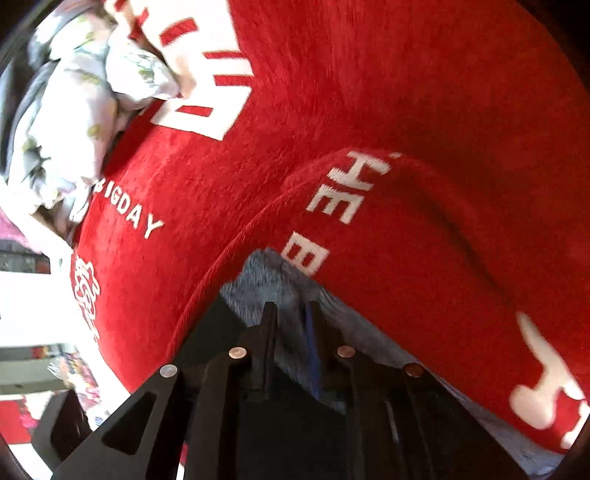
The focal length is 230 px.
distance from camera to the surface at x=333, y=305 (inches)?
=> 5.2
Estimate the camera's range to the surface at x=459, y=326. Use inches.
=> 4.4
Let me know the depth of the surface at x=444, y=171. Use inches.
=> 4.5
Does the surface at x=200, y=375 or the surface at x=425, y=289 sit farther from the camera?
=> surface at x=425, y=289
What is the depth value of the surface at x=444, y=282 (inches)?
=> 4.7
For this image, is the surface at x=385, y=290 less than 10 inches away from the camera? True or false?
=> True
